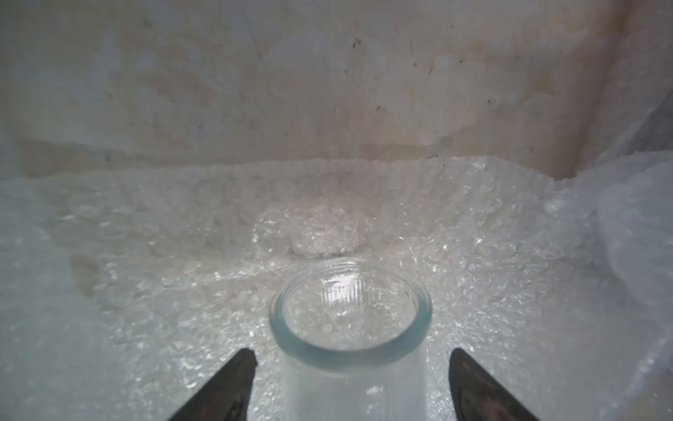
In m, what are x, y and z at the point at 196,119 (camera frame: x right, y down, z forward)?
(-0.056, -0.034, 0.091)

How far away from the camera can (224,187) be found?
10.2cm

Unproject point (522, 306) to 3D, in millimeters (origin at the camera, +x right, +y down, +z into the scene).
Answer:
(138, 65, 178)

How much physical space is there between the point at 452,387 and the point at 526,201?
112 millimetres

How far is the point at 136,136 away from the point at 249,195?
4.5 centimetres

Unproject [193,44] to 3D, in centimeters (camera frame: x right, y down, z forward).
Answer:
(-5.2, -5.7, 8.4)

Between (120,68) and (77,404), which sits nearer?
(120,68)

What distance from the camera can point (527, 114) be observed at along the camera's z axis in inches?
4.83

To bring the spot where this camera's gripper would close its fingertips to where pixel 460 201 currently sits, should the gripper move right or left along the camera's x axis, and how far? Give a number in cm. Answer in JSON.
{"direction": "right", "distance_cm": 6.8}

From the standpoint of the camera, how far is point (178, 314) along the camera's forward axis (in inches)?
4.62

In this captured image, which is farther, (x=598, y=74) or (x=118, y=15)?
(x=598, y=74)

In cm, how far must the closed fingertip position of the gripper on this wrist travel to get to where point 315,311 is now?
4.4

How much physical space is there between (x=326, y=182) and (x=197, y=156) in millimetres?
55

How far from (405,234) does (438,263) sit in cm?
3.2

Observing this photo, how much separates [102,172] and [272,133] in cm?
6.6

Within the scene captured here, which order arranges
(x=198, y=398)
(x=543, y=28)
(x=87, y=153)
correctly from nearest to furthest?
(x=198, y=398)
(x=87, y=153)
(x=543, y=28)

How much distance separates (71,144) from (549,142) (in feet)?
0.723

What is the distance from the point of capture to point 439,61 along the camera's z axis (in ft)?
0.341

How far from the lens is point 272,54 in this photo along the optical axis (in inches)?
3.53

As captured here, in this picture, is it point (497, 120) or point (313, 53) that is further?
point (497, 120)

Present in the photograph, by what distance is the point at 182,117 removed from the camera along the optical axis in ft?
0.296

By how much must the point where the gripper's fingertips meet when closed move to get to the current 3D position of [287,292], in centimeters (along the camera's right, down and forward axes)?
(-2.8, -1.1, 3.3)

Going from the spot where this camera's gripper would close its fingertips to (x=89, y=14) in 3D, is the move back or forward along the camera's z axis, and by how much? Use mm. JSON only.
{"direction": "back", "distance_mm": 20}

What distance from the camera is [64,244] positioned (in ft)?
0.313

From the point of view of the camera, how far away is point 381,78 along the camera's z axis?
101 mm

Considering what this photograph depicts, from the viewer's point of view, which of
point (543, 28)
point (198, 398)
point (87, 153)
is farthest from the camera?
point (543, 28)

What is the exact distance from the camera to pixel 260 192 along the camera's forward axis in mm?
106
